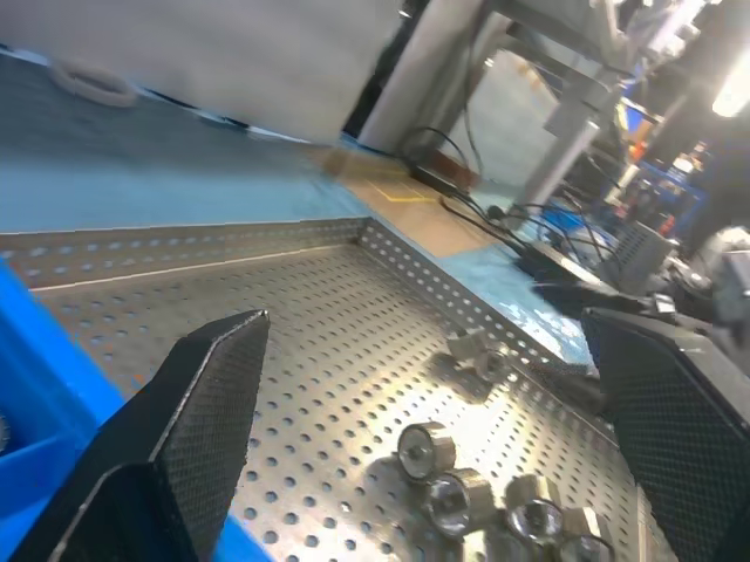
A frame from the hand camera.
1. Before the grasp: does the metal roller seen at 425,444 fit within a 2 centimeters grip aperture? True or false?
false
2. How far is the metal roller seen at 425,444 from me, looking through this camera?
Somewhere near 26.6 centimeters.
